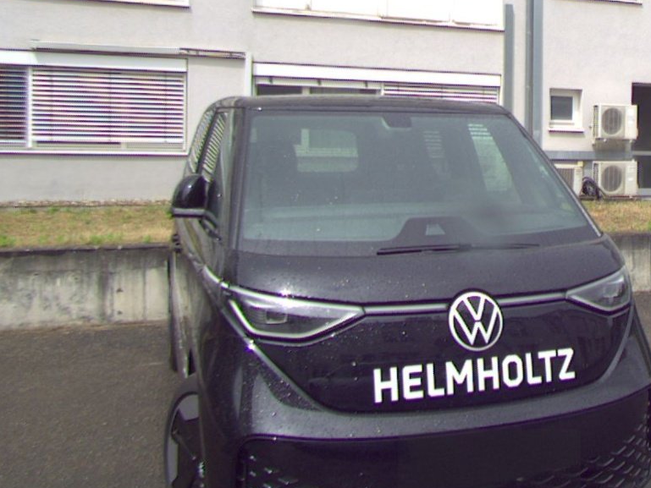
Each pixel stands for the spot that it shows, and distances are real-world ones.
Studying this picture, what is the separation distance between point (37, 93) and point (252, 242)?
1061 cm

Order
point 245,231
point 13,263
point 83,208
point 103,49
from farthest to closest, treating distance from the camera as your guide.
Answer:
point 103,49 > point 83,208 > point 13,263 > point 245,231

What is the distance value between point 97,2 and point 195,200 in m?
9.75

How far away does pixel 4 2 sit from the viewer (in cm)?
1281

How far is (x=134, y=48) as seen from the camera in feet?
43.0

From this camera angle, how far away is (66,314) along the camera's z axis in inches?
316

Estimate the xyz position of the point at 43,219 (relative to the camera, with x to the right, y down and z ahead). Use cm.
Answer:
(-329, -32, 1097)

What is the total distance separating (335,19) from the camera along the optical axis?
13.7m

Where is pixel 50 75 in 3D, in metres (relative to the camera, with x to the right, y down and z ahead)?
(-3.91, -2.39, 13.09)

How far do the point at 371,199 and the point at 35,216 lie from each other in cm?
777

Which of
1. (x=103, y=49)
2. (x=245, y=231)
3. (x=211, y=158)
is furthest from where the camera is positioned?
(x=103, y=49)

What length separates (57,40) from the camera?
42.5 ft

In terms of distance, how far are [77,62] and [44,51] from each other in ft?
1.45

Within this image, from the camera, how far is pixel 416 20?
13913 mm

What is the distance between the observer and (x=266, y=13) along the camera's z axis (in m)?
13.5

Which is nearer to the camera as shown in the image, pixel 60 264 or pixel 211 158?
pixel 211 158

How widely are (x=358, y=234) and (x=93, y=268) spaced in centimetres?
506

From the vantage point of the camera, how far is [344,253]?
11.0ft

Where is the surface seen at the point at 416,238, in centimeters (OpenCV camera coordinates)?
(37, -2, 342)

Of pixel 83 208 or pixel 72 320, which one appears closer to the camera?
pixel 72 320

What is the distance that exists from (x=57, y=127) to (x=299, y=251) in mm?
10565

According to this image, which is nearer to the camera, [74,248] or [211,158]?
[211,158]

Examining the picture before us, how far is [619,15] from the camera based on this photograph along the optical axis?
577 inches
